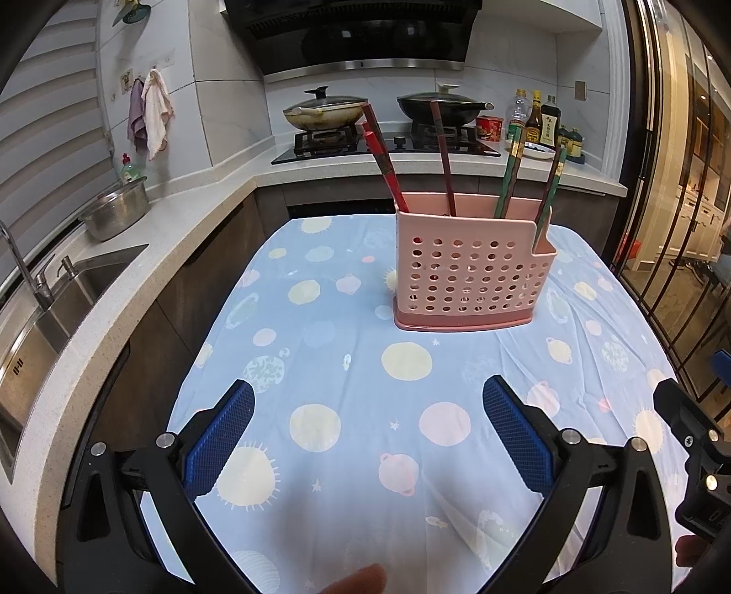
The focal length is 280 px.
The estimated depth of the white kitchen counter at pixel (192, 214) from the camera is 550 mm.
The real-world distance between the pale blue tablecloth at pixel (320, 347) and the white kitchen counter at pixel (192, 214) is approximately 494 mm.
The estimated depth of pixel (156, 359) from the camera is 383 mm.
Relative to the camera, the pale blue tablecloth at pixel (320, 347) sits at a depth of 314 mm.
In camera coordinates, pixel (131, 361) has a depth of 319 mm.
